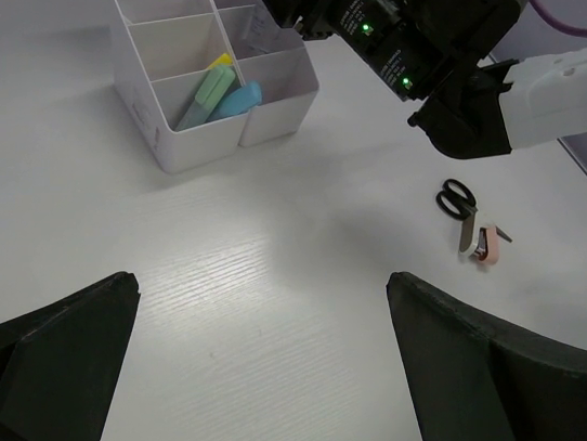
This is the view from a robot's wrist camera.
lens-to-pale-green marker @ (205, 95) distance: 418 millimeters.
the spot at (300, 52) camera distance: 485 millimeters.
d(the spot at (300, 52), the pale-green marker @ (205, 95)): 134 millimeters.
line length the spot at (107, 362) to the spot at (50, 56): 479 millimeters.
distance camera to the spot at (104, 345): 121 millimeters.
